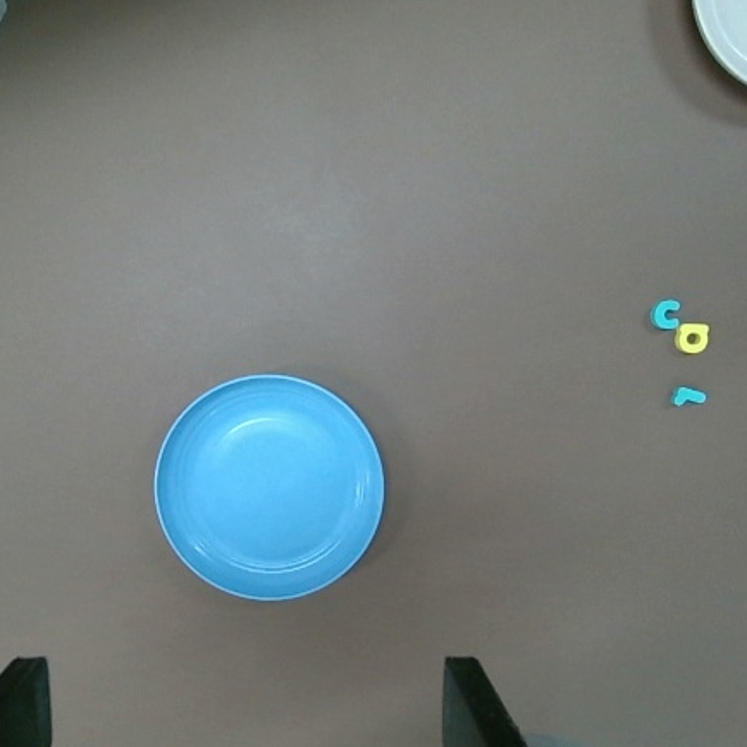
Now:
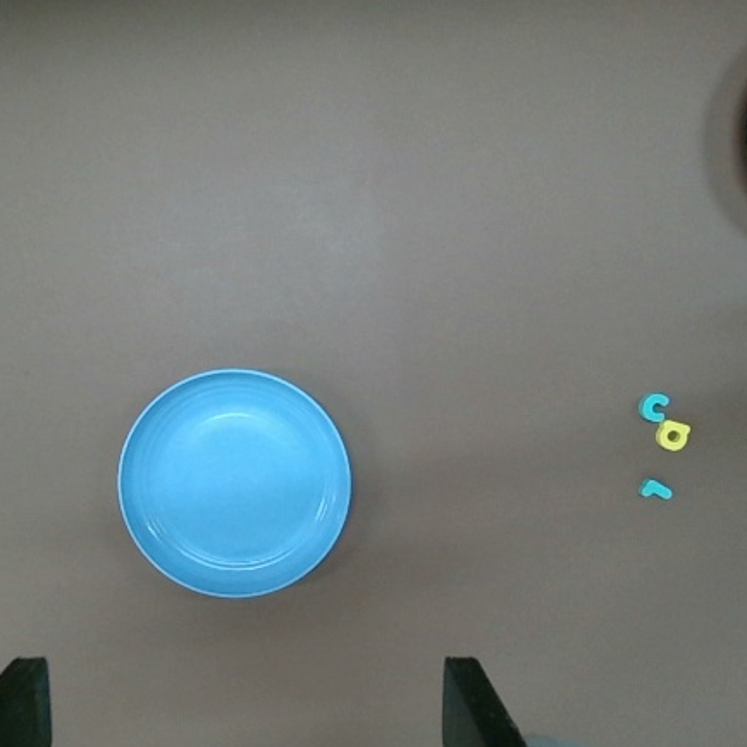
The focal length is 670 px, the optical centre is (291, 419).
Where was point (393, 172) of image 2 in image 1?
[349, 150]
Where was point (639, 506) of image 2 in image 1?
[675, 417]
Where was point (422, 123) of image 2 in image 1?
[366, 95]
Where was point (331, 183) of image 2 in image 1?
[292, 175]
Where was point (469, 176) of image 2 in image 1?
[424, 134]
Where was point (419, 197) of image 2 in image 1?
[380, 167]
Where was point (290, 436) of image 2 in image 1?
[310, 429]
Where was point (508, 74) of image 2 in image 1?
[439, 26]
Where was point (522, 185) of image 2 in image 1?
[479, 129]
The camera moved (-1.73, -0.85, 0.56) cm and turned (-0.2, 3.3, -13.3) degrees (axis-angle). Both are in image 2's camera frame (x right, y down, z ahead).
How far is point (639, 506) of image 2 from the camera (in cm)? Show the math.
Match in image 1: (675, 417)
Lens distortion: small
Corrected for the turn = (675, 417) rotated by (0.2, -3.3, 13.3) degrees = (616, 496)
Disparity in x = 616 - 639 = -23 px
Pixels from centre = 616 - 291 = 325 px
Depth = (focal length · move right - pixels from centre · move ahead) / disparity = (670 · (-1.73) - 325 · 0.56) / (-23) = (-1159.1 - 182) / (-23) = -1341.1 / (-23) = 58.3 cm
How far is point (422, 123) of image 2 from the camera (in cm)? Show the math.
Match in image 1: (366, 95)
Lens distortion: small
Corrected for the turn = (366, 95) rotated by (0.2, -3.3, 13.3) degrees = (400, 116)
Disparity in x = 400 - 422 = -22 px
Pixels from centre = 400 - 291 = 109 px
Depth = (focal length · move right - pixels from centre · move ahead) / disparity = (670 · (-1.73) - 109 · 0.56) / (-22) = (-1159.1 - 61.04) / (-22) = -1220.14 / (-22) = 55.5 cm
